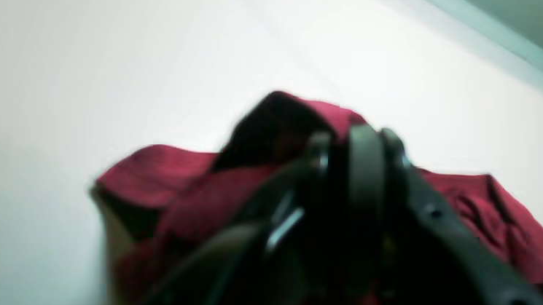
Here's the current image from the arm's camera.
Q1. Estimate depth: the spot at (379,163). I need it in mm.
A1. 99 millimetres

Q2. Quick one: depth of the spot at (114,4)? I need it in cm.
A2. 35.8 centimetres

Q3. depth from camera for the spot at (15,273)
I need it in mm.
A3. 236 millimetres

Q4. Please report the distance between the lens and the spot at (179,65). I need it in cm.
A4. 34.5 centimetres

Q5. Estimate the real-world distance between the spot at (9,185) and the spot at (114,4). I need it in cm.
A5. 17.2 centimetres

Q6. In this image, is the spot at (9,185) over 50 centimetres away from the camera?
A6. no

